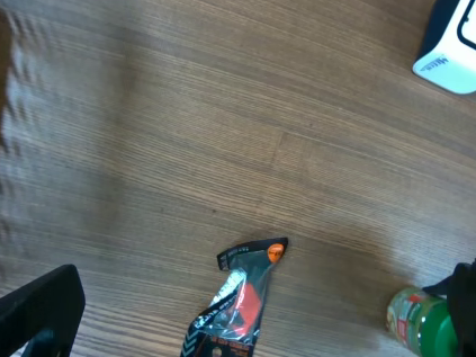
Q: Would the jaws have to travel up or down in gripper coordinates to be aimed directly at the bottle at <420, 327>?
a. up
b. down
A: b
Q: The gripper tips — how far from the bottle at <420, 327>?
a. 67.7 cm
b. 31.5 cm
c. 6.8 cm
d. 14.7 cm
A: b
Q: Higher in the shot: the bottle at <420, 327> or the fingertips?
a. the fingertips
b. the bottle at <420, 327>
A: a
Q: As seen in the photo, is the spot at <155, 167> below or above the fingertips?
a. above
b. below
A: a
